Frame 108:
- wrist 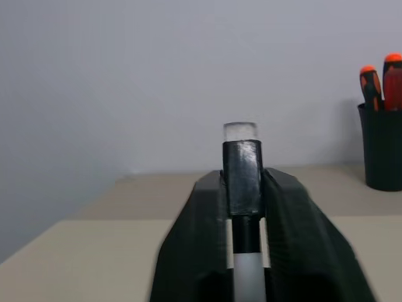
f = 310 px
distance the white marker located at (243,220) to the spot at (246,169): 0.6 in
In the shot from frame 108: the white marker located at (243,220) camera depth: 3.6 in
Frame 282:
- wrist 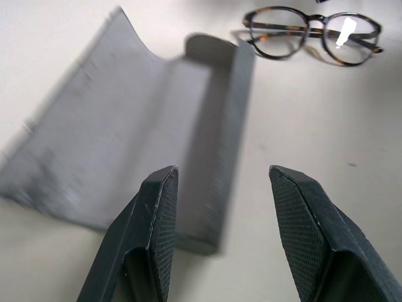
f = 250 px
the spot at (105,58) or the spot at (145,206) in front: the spot at (145,206)
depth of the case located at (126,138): 6.9 in
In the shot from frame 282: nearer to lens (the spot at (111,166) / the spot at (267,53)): the spot at (111,166)
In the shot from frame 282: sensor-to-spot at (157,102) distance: 7.7 in
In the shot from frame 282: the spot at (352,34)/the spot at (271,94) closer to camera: the spot at (271,94)
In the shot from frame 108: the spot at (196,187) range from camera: 3.4 in
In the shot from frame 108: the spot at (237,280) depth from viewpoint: 3.5 in
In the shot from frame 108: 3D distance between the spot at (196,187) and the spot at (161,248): 0.8 in
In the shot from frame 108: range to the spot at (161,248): 2.7 in
